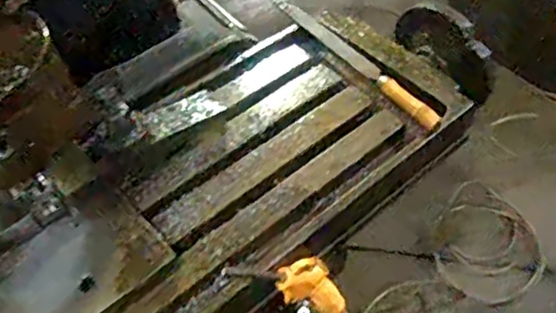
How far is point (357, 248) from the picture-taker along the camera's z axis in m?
0.69

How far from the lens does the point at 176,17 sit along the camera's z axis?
0.73 metres

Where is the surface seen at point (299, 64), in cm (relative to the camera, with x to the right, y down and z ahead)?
(2.5, -10.7, 69.5)

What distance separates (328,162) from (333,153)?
0.01 meters

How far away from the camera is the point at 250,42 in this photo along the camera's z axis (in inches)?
27.75

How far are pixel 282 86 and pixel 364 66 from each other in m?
0.10

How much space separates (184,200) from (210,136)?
0.218 feet

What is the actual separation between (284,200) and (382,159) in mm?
113

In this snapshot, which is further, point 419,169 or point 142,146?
point 419,169

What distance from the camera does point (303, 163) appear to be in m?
0.59

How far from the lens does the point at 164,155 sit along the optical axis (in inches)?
22.93

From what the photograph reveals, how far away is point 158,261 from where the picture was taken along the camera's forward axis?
1.726 feet

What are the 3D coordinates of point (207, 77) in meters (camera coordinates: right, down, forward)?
(-0.075, -0.085, 0.660)

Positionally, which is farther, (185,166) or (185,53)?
(185,53)

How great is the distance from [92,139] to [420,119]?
31.0 centimetres

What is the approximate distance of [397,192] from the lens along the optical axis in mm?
684

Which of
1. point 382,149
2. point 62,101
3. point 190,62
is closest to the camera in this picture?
point 62,101

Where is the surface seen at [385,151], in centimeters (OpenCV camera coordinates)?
(10.8, -0.5, 60.0)

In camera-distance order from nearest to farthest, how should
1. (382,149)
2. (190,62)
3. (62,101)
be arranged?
1. (62,101)
2. (382,149)
3. (190,62)

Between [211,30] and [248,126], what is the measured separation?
156 mm

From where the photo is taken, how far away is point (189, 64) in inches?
26.56

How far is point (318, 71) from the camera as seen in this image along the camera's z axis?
678 millimetres

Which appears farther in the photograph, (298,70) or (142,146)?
(298,70)
